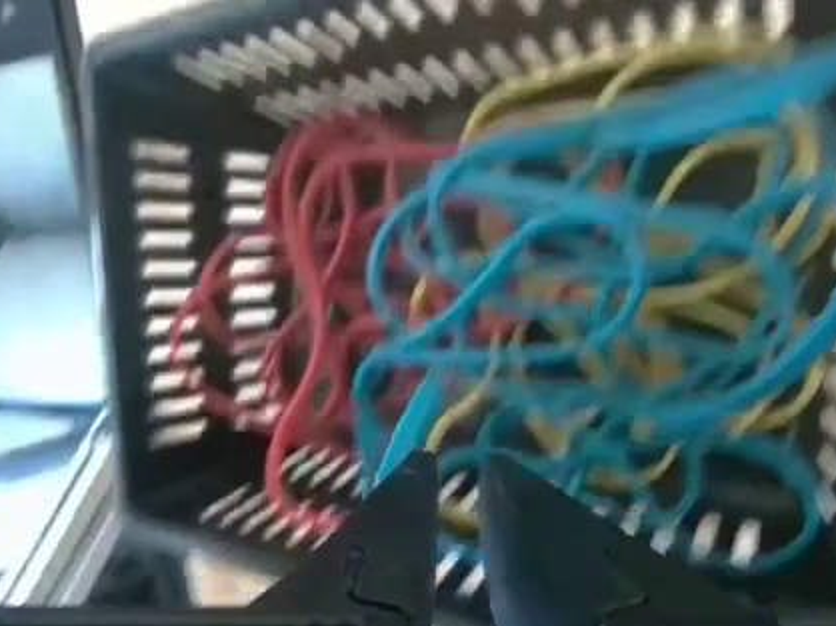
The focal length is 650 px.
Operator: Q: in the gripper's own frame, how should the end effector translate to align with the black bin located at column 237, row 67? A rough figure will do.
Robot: Aligning the claw with the black bin located at column 237, row 67 in the gripper's frame takes 2 inches left and 3 inches up.
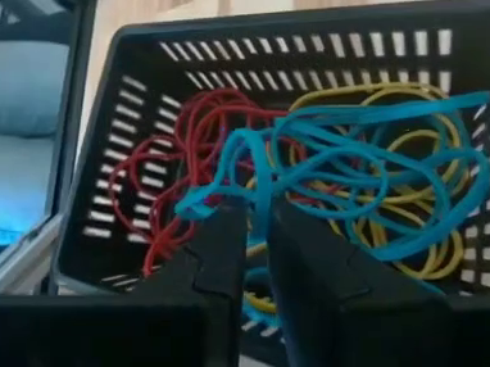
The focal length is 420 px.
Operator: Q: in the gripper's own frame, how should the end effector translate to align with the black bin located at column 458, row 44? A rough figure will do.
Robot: Aligning the claw with the black bin located at column 458, row 44 in the gripper's frame takes 3 inches right and 1 inch up.
